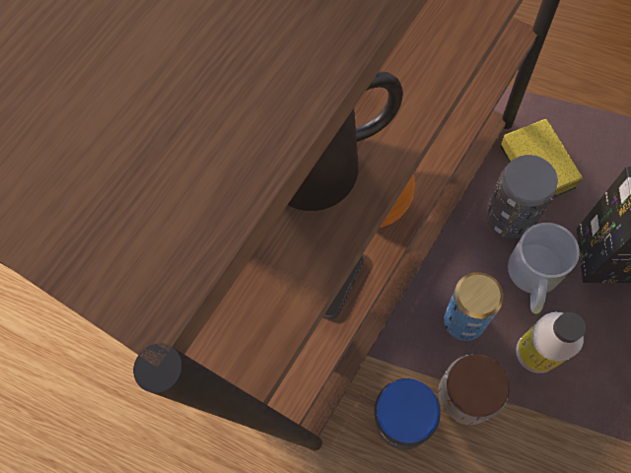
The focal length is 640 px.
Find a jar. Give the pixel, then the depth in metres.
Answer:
[522,195], 0.745 metres

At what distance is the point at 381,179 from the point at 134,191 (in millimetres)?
238

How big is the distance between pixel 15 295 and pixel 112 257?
73.7 cm

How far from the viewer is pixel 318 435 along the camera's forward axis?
2.567ft

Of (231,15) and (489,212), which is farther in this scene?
(489,212)

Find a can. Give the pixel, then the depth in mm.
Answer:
(472, 305), 695 mm

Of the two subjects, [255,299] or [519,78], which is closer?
[255,299]

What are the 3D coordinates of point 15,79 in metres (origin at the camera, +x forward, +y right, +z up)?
(0.281, -0.131, 0.069)

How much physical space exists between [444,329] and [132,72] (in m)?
0.629

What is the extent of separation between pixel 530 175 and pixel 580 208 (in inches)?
6.13

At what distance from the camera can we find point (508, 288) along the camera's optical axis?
83.4cm

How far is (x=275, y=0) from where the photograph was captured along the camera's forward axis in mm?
283

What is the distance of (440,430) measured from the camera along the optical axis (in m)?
0.781

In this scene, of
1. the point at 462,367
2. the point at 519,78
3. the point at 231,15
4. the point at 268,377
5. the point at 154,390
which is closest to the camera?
the point at 154,390

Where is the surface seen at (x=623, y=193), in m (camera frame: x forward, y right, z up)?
(0.686, 0.335, 0.047)

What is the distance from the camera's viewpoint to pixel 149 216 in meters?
0.252

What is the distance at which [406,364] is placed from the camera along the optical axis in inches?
31.98

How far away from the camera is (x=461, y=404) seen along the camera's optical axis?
2.288 feet

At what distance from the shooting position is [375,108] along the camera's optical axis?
18.99 inches

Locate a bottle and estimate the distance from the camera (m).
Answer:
(551,341), 0.683 m
